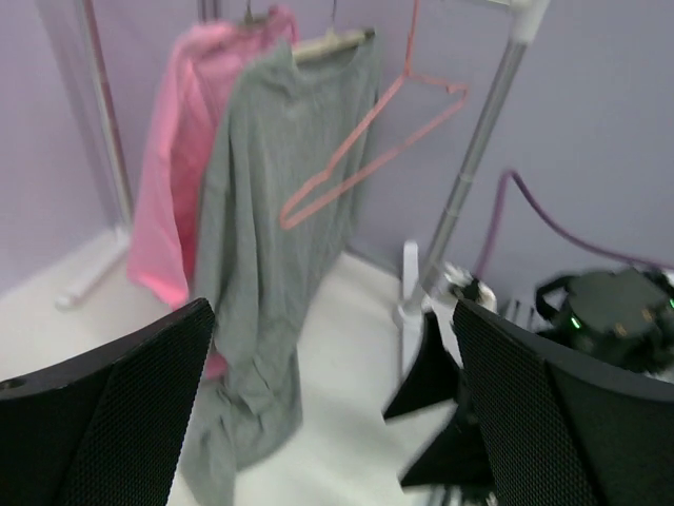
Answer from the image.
Q1. What's the camera's distance to the surface at (x=202, y=237), in centimetres? Number only.
A1. 40.1

Q2. What distance is the surface at (x=43, y=206) from the camera at, in centimetres? Number only.
A2. 65.4

Q3. What's the camera depth reading for the surface at (x=150, y=17), in centimetres? Number only.
A3. 68.0

Q4. ok so the surface at (x=226, y=231) and the surface at (x=95, y=319), which one is further away from the camera in this shot
A4. surface at (x=95, y=319)

Q5. What depth does the camera see the surface at (x=350, y=343) at, in centimetres? Number only.
A5. 69.1

Q6. please estimate depth for the surface at (x=135, y=358)
Measure in centimetres. Number only.
A6. 9.2

Q7. Q: distance between the surface at (x=43, y=206) and the surface at (x=350, y=343), in centimetres? Number only.
A7. 54.5

